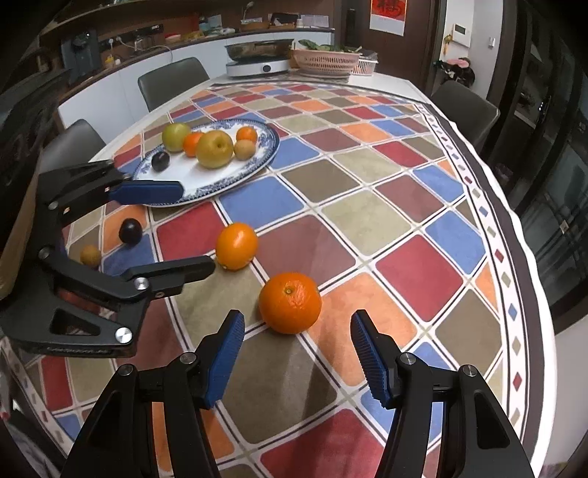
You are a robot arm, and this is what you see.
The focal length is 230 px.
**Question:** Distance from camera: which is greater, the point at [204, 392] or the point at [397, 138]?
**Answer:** The point at [397, 138] is the more distant one.

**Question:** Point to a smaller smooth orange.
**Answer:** [236, 245]

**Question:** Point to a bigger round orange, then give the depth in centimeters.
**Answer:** [289, 302], 13 cm

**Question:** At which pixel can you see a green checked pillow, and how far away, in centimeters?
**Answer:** No green checked pillow in view, so I can't say.

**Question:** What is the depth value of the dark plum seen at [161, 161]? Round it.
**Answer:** About 25 cm from the camera.

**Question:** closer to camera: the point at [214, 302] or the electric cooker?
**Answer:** The point at [214, 302], I think.

